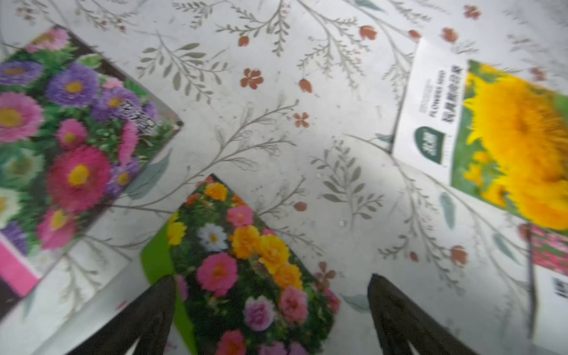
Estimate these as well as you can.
If a tool sits on the left side of the mixed-flower packet seen at (x=85, y=127) in the camera's view and pushes it sideways, will the mixed-flower packet seen at (x=85, y=127) move away from the gripper?
no
If the mixed-flower packet seen at (x=85, y=127) were knocked directly away from the sunflower packet seen at (x=482, y=128), would it slide toward the left or right edge of the picture?
left
Sweeping left in the camera image, does the gripper travel away from or toward the sunflower packet seen at (x=482, y=128)?
away from
